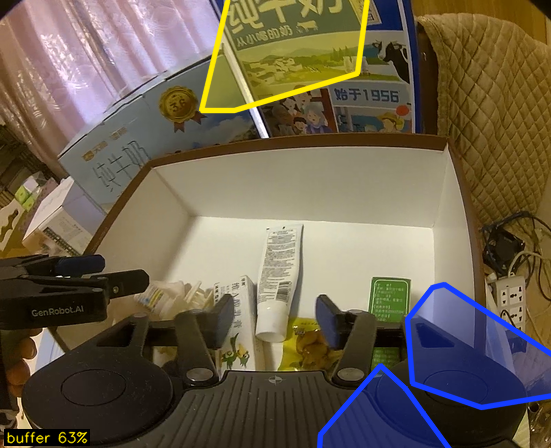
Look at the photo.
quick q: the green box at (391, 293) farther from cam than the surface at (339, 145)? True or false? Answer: false
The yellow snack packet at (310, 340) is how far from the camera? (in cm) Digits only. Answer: 20.7
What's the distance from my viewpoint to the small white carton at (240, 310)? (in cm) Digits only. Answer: 23.5
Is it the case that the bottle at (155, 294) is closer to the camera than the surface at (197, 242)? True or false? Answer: true
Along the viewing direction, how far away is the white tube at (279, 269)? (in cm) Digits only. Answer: 27.0
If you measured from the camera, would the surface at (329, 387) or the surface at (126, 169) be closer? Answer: surface at (329, 387)
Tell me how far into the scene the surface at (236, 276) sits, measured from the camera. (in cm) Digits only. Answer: 29.4
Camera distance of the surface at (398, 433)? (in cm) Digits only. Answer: 3.6
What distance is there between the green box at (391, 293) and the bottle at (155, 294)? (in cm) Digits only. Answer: 22.3
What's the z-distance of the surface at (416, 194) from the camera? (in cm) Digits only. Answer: 21.3
